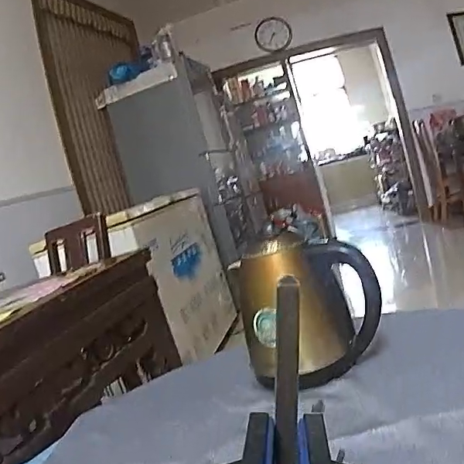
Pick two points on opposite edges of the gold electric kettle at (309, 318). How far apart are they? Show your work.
True size ≈ 20.0 cm
Opposite edges: (309, 242), (309, 387)
Apparent size = 387 - 242 = 145 px
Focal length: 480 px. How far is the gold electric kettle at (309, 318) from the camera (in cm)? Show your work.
Depth = focal length × true size / apparent size = 480 × 20.0 / 145 = 66.2 cm
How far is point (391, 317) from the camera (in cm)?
83.0
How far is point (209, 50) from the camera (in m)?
4.386
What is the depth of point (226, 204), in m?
3.232
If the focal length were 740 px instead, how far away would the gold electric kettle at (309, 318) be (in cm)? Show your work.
Depth = focal length × true size / apparent size = 740 × 20.0 / 145 = 102.1 cm
